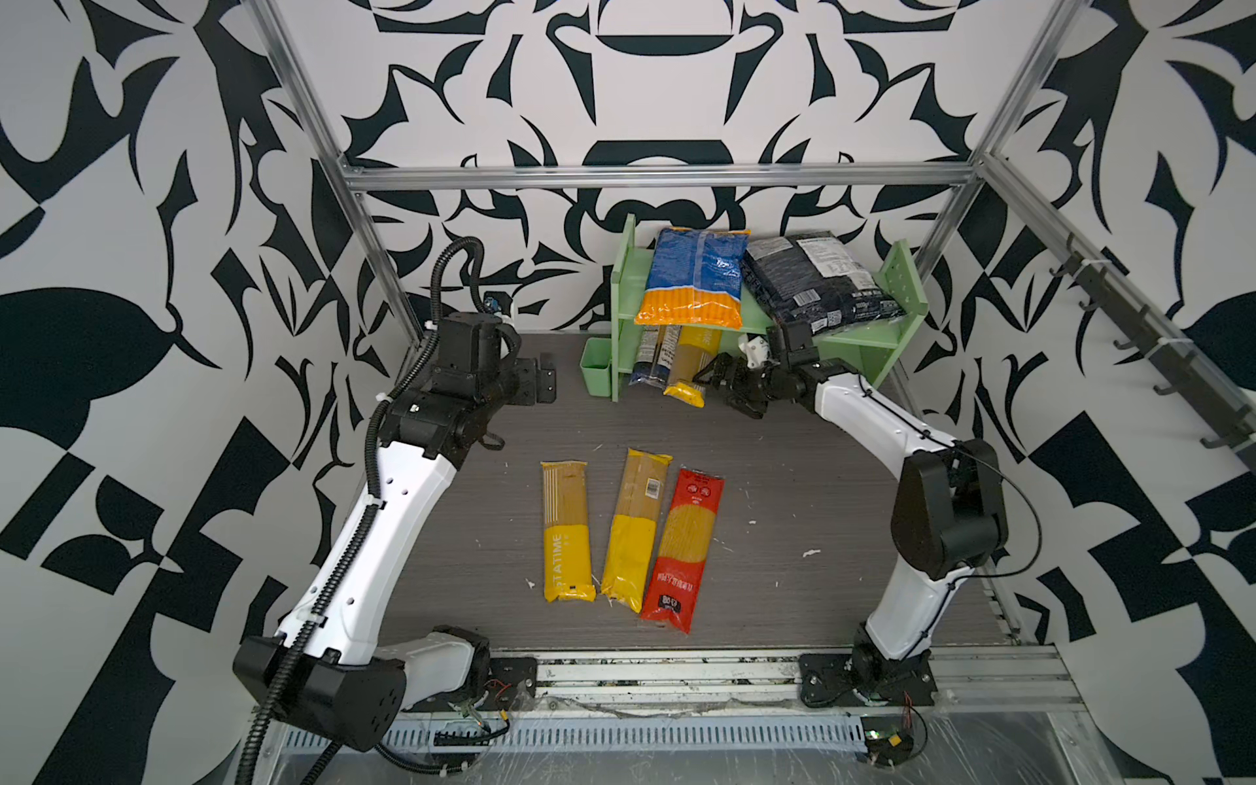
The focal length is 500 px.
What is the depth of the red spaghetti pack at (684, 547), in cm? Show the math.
True size: about 8.8 cm
Edges: (660, 541), (709, 553)
Size in pixels = sqrt((709 - 660)^2 + (553 - 541)^2) = 50 px
Distance from the camera = focal length * true size / size in pixels = 500 * 8.8 / 50 = 88.0 cm
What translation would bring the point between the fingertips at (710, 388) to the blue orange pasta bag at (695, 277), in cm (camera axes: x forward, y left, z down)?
-6.8, 3.6, -19.4
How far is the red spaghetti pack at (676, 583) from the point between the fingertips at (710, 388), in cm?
34.6
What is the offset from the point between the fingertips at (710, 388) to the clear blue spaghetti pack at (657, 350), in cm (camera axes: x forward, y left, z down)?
6.0, 9.4, -7.6
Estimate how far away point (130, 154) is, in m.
0.559
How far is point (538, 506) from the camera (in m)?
0.934
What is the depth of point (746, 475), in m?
0.978
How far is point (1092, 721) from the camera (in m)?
0.723
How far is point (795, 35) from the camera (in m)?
0.789
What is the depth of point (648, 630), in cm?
80.0
